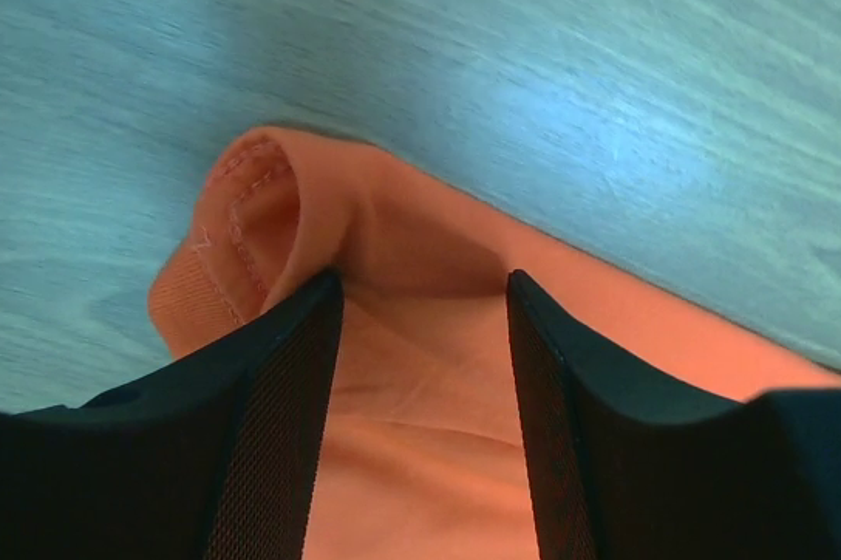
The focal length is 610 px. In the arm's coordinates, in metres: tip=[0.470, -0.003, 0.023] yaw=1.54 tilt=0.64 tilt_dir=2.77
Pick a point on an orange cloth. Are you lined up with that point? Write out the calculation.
Orange cloth: at (421, 491)
Going straight down, the gripper lands at: (416, 267)
Gap right in the image: about 0.001 m
Gap up in the image: about -0.073 m
Image right, in the arm's axes = (cos(yaw), sin(yaw)) = (cos(1.54), sin(1.54)) = (0.031, 1.000)
Image up, in the arm's axes = (-sin(yaw), cos(yaw)) = (-1.000, 0.031)
Move = gap right * image right + gap up * image up = 0.001 * (0.031, 1.000) + (-0.073) * (-1.000, 0.031) = (0.073, -0.001) m
New position = tip + move = (0.470, -0.003) + (0.073, -0.001) = (0.543, -0.004) m
Distance to move = sqrt(0.073^2 + (-0.001)^2) = 0.073 m
Lined up (within 0.02 m)? 0.073 >= 0.02, so no
